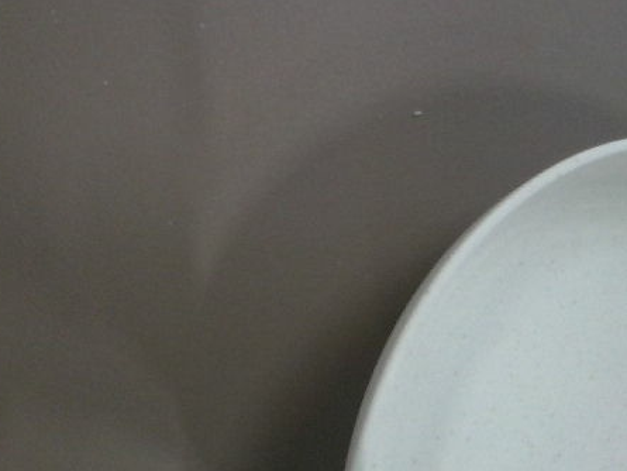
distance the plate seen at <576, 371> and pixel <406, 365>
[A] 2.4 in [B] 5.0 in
A
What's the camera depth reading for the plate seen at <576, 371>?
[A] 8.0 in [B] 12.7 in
A
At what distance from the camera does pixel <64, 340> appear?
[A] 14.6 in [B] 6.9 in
B
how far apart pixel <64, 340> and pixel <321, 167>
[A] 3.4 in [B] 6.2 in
A
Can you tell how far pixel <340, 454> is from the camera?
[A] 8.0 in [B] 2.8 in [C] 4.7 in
A
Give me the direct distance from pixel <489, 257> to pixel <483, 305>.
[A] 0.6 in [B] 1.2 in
A
